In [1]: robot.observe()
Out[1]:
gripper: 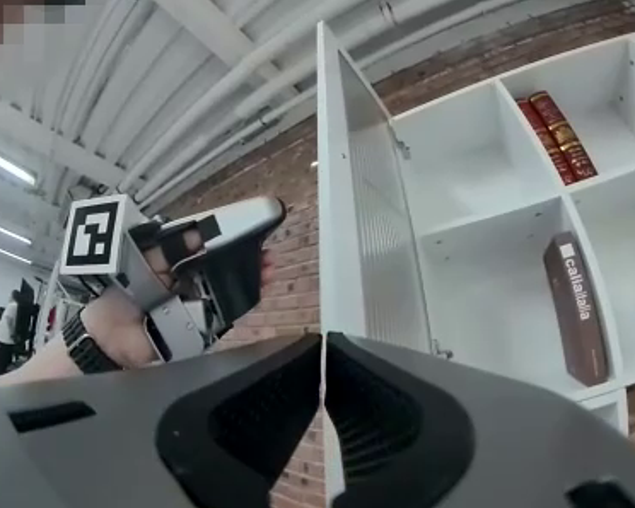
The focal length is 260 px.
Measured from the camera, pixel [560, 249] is 313 mm away.
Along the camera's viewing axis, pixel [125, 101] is 1461 mm out.
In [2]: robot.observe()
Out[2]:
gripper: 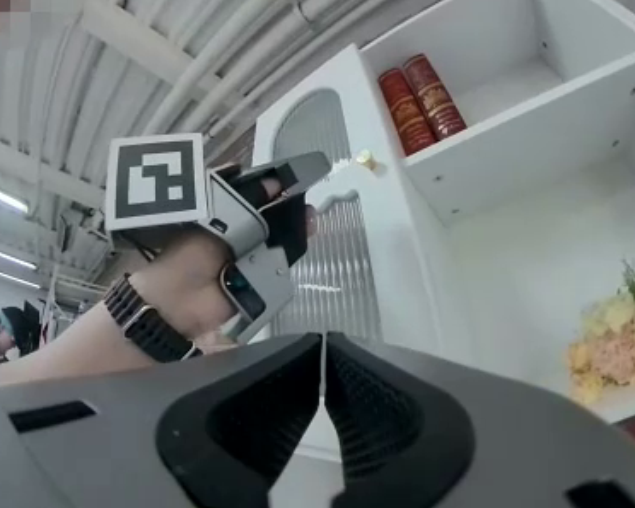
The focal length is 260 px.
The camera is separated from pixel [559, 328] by 308 mm.
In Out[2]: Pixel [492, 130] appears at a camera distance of 240 mm.
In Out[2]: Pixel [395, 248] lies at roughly 281 mm from the camera.
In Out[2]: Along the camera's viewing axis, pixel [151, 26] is 949 mm out.
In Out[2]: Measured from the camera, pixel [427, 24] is 350 mm away.
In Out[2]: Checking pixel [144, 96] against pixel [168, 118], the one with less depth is pixel [168, 118].
